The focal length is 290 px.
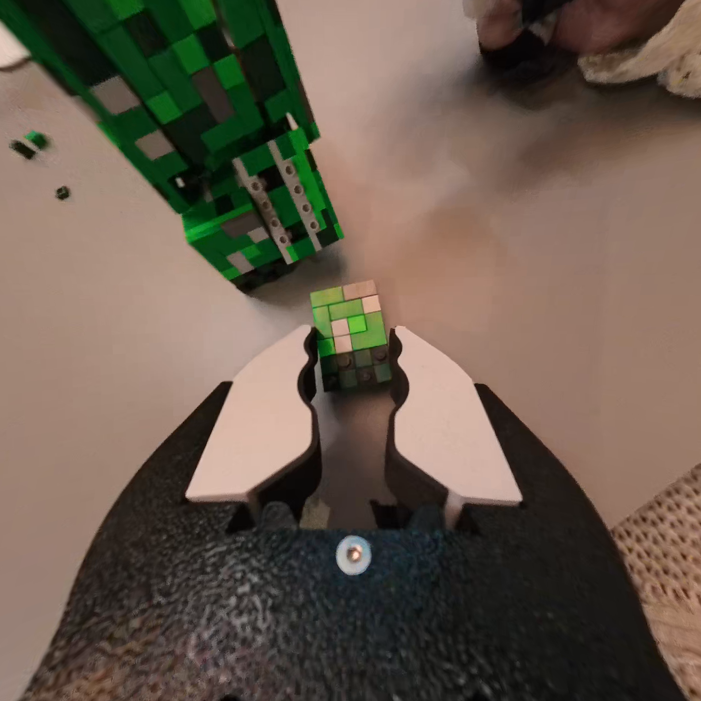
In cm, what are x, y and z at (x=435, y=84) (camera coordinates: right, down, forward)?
(5.5, -17.3, 19.1)

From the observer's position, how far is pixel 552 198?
15.8 cm

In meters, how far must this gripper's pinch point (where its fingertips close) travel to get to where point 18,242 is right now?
0.26

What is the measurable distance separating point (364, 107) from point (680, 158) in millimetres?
178

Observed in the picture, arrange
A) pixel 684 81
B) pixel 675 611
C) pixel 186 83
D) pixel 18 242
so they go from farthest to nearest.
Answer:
1. pixel 18 242
2. pixel 684 81
3. pixel 675 611
4. pixel 186 83

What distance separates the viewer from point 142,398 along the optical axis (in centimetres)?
16.5

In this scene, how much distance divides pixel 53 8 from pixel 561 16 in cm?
22.3

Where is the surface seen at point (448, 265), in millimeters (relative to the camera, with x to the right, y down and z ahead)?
(52, -46, 158)

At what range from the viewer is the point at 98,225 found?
8.10 inches

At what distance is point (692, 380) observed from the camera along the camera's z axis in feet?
0.41

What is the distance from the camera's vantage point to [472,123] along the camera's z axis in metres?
0.18

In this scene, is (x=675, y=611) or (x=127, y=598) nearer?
(x=127, y=598)

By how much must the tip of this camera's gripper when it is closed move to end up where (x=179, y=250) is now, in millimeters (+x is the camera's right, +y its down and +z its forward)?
(-111, -55, 45)

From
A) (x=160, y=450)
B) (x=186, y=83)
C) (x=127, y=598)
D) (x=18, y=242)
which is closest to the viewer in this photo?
(x=127, y=598)

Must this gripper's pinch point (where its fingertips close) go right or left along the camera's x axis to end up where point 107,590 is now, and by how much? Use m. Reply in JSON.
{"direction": "left", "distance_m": 0.040}

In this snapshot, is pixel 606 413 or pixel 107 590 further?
pixel 606 413

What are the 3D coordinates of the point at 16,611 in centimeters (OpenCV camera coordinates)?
(-16.4, 12.8, 14.4)

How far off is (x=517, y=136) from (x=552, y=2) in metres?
0.06

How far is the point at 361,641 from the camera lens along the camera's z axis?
4.1cm

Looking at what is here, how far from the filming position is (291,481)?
68 mm

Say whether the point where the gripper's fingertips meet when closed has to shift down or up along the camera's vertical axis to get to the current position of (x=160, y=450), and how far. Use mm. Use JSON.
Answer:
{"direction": "down", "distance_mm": 33}

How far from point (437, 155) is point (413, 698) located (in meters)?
0.22

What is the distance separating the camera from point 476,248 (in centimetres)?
15.8

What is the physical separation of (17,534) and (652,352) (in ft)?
1.07

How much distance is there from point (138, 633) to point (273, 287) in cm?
15.2

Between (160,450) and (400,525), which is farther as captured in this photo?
(400,525)

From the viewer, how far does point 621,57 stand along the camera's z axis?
0.16m
